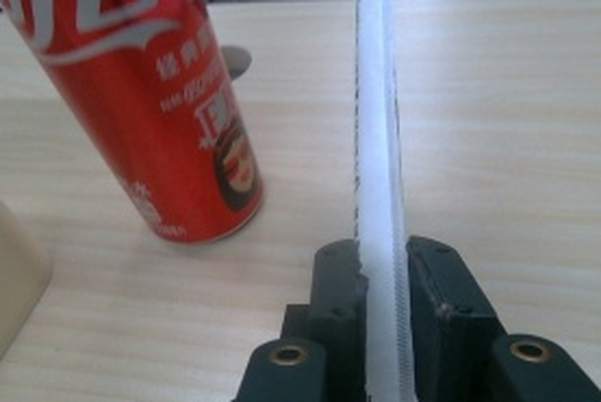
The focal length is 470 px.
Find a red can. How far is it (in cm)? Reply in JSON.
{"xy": [120, 35], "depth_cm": 13.2}
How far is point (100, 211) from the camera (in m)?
0.23
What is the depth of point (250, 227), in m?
0.21
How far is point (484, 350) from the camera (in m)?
0.07
